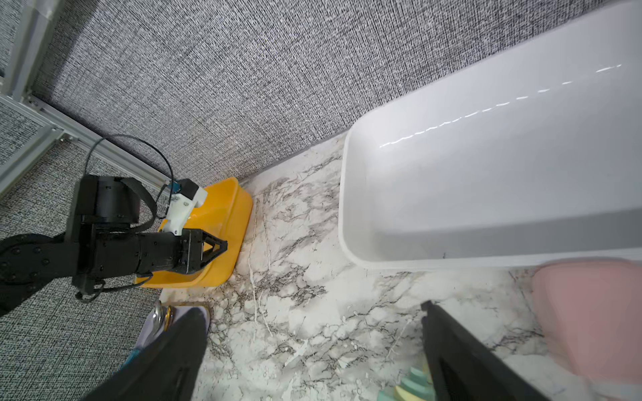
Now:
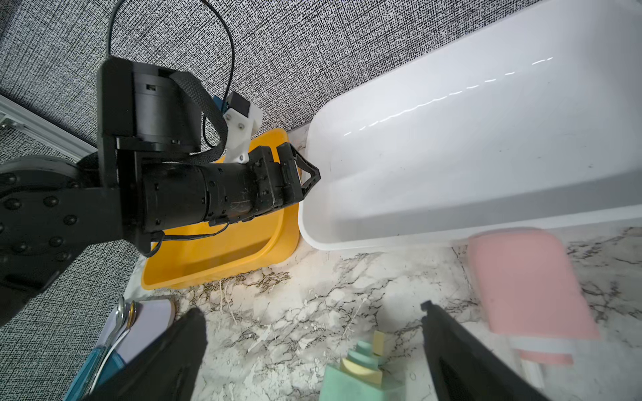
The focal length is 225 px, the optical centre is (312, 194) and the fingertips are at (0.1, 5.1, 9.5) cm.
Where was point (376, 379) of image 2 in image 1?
out of view
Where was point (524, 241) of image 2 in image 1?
[609, 273]
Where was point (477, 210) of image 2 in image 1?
[536, 231]
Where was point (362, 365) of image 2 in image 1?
[417, 396]
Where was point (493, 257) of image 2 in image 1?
[565, 287]
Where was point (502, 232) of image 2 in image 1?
[580, 261]
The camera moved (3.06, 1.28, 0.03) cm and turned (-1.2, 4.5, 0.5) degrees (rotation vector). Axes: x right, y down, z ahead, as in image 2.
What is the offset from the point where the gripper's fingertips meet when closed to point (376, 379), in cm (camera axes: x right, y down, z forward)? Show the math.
In image 1: out of view, so can't triangulate
Depth by eye ≈ 18.3 cm
Right of the camera ≈ 5.2 cm
Down from the camera ≈ 14.0 cm
Offset = (right, down, depth) − fingertips = (5.2, 14.0, 18.3) − (0.1, 5.1, 9.5) = (5.1, 8.9, 8.8) cm
Would closing now pinch that exact spot? no
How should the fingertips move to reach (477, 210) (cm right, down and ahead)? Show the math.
In image 1: (536, 231)
Lens distortion: small
With the camera's turn undone = (536, 231) rotated by (1.2, -4.5, -0.5) degrees = (503, 222)
Parallax in x = 503 − 477 = 26 px
Pixels from centre = 503 − 312 = 191 px
Depth = (focal length × move right − pixels from centre × move ahead) ÷ parallax = (225 × 3.06 − 191 × 0.03) ÷ 26 = (688.5 − 5.73) ÷ 26 = 682.77 ÷ 26 = 26.3 cm
Right of the camera ≈ 19.5 cm
Down from the camera ≈ 1.7 cm
Offset = (right, down, depth) − fingertips = (19.5, 1.7, 26.3) − (0.1, 5.1, 9.5) = (19.4, -3.4, 16.8) cm
Would closing now pinch that exact spot? no
